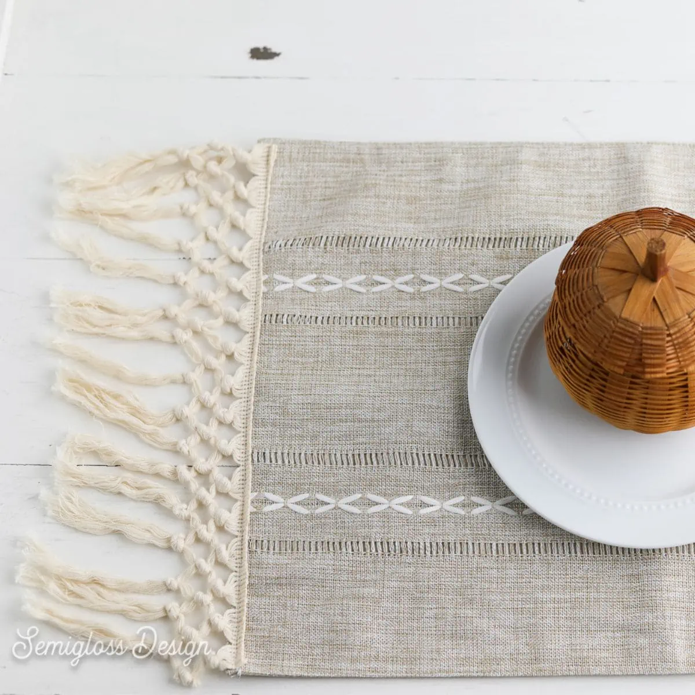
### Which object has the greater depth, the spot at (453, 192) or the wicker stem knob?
The spot at (453, 192).

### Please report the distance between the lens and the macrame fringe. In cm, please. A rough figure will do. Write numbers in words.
Sixty-six centimetres.

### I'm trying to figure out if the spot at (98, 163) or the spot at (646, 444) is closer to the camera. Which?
The spot at (646, 444).

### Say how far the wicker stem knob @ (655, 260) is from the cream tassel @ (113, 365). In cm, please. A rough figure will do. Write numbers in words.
Thirty-two centimetres.

